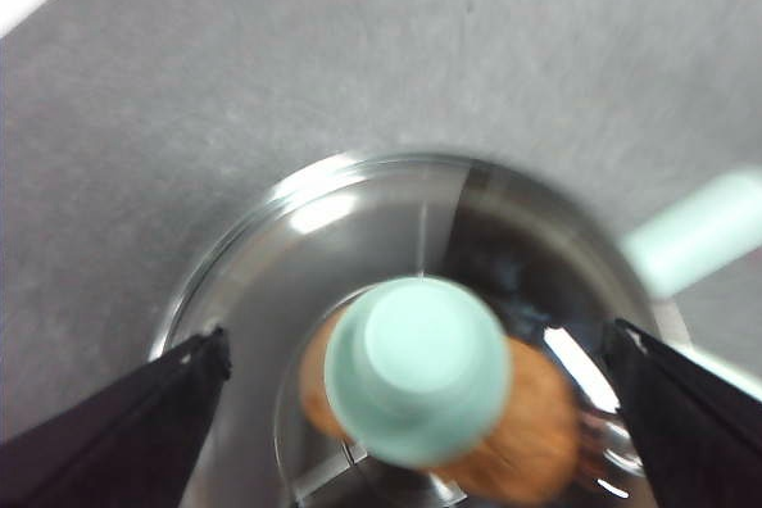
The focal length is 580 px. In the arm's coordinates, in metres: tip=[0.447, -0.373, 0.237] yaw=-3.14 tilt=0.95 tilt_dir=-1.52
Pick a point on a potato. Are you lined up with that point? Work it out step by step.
Potato: at (511, 432)
Spot straight below the gripper: (426, 360)
Offset right in the picture ~ 0.022 m
Offset up in the picture ~ -0.004 m
Picture right, in the arm's axes = (cos(yaw), sin(yaw)) = (cos(-3.14), sin(-3.14)) = (-1.000, -0.002)
Picture up, in the arm's axes = (-sin(yaw), cos(yaw)) = (0.002, -1.000)
Move = offset right * picture right + offset up * picture up = 0.022 * (-1.000, -0.002) + (-0.004) * (0.002, -1.000) = (-0.022, 0.004) m
Goal = tip + move = (0.447, -0.373) + (-0.022, 0.004) = (0.425, -0.369) m
Length of the move = sqrt((-0.022)**2 + 0.004**2) = 0.022 m
Lined up (within 0.02 m)? 0.022 >= 0.02, so no
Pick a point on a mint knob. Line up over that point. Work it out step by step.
Mint knob: at (418, 368)
Spot straight below the gripper: (426, 360)
Offset right in the picture ~ -0.002 m
Offset up in the picture ~ -0.001 m
Picture right, in the arm's axes = (cos(yaw), sin(yaw)) = (cos(-3.14), sin(-3.14)) = (-1.000, -0.002)
Picture up, in the arm's axes = (-sin(yaw), cos(yaw)) = (0.002, -1.000)
Move = offset right * picture right + offset up * picture up = -0.002 * (-1.000, -0.002) + (-0.001) * (0.002, -1.000) = (0.002, 0.001) m
Goal = tip + move = (0.447, -0.373) + (0.002, 0.001) = (0.449, -0.372) m
Length of the move = sqrt(0.002**2 + 0.001**2) = 0.002 m
Lined up already (within 0.02 m)? 0.002 < 0.02, so yes
